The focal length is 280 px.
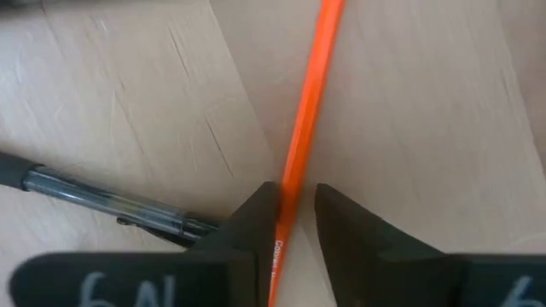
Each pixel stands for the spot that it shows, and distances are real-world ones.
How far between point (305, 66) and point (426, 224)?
76 millimetres

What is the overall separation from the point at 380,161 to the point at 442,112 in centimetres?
2.8

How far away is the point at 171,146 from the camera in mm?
105

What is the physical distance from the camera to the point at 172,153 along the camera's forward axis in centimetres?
10.6

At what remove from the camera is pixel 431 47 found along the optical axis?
0.318 feet

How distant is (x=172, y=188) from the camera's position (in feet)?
0.354

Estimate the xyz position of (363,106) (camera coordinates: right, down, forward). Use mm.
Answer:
(33, -17, 101)

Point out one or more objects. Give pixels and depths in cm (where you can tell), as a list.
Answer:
- orange pencil [309,112]: 9.9 cm
- clear-barrelled pen [103,200]

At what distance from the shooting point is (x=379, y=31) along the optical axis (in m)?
0.097

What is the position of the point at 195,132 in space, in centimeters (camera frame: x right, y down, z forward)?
(-2.9, -0.8, 10.4)

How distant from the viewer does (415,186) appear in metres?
0.105

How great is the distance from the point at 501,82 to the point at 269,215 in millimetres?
95

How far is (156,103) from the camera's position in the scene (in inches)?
4.06

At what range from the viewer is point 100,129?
0.345 ft

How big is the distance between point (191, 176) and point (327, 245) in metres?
0.056
